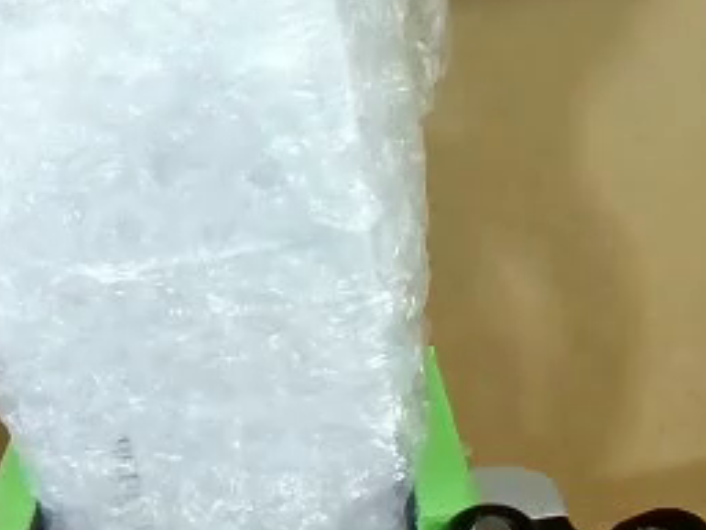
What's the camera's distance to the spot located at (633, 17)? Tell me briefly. It's roughly 218 mm from the lens.
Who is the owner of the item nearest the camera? The photo cannot show that
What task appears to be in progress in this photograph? Possibly packing or handling a wrapped item
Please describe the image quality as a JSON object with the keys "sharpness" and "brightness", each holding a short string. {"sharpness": "somewhat soft", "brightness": "bright"}
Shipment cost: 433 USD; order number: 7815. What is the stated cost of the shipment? The stated cost of the shipment is 433 USD.
